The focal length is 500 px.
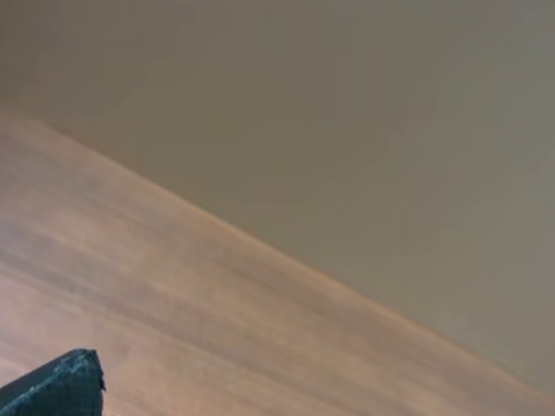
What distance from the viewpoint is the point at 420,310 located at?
70.4 cm

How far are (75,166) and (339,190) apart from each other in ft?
1.10

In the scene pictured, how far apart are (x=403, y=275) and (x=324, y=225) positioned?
5.31 inches

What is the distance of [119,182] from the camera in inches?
26.23

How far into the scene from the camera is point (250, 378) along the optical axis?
47.9 cm

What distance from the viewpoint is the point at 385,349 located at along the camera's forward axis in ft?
2.03

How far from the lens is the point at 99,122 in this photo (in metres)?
0.69

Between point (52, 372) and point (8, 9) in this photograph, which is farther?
point (8, 9)

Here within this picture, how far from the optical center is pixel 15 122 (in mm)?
676

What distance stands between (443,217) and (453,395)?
228 millimetres

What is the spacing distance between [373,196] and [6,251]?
41.3cm

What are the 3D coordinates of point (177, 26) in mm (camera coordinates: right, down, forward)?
(-120, -222, 617)

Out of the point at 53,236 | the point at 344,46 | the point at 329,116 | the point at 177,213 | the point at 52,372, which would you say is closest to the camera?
the point at 52,372

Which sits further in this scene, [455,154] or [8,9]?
[8,9]

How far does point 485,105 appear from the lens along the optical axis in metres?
0.57

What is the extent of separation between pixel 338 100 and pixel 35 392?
56.5cm

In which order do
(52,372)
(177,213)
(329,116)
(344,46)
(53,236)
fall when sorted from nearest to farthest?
(52,372) < (53,236) < (344,46) < (329,116) < (177,213)

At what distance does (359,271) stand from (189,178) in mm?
269

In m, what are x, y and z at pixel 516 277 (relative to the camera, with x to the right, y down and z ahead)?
(0.334, 0.097, 0.655)

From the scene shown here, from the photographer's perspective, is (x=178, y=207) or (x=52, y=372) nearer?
(x=52, y=372)

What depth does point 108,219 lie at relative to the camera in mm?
590

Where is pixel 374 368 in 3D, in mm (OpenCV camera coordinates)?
(117, 191, 579)

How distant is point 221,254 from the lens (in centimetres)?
63.3
